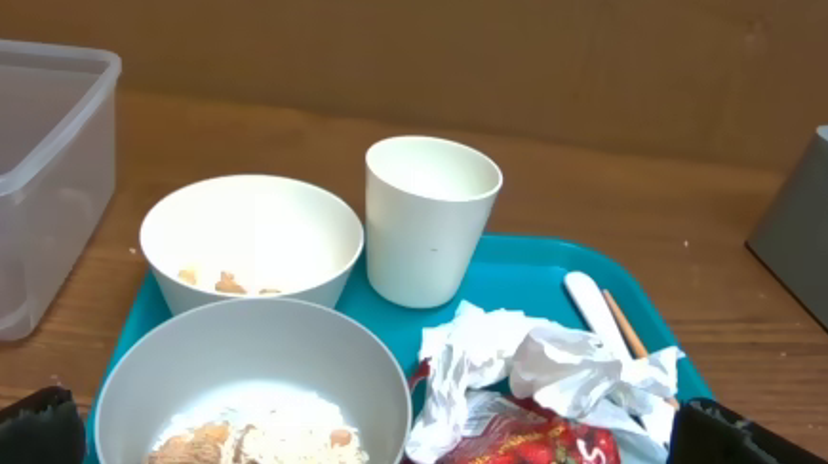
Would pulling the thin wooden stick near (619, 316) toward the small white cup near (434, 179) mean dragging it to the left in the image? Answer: yes
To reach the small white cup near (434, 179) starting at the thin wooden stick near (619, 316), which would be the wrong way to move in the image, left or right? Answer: right
